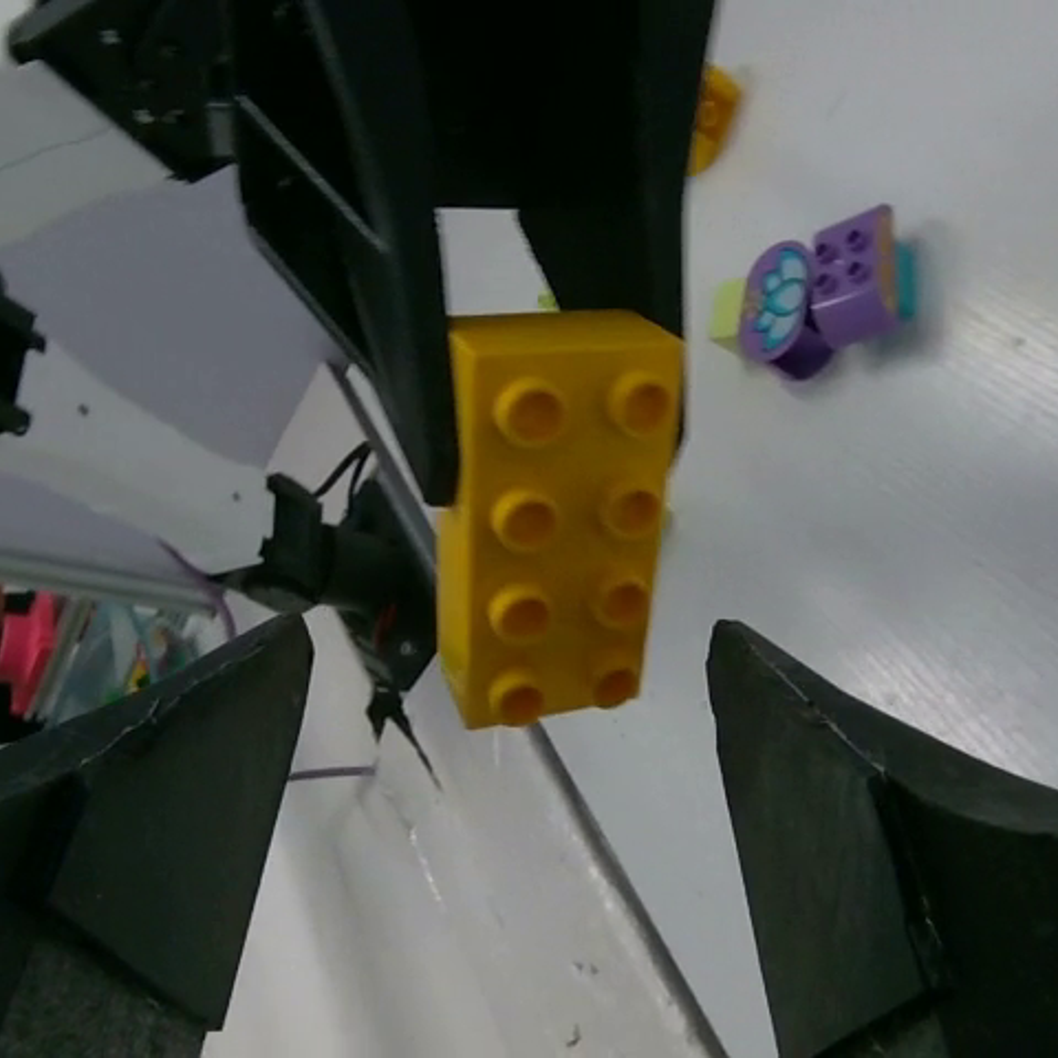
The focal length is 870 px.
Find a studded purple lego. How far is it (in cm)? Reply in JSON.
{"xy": [776, 336], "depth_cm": 41.9}
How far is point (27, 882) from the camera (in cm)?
6.9
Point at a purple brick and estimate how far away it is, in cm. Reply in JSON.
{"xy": [856, 252], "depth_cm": 38.7}
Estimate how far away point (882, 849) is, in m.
0.07
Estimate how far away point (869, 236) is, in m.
0.38
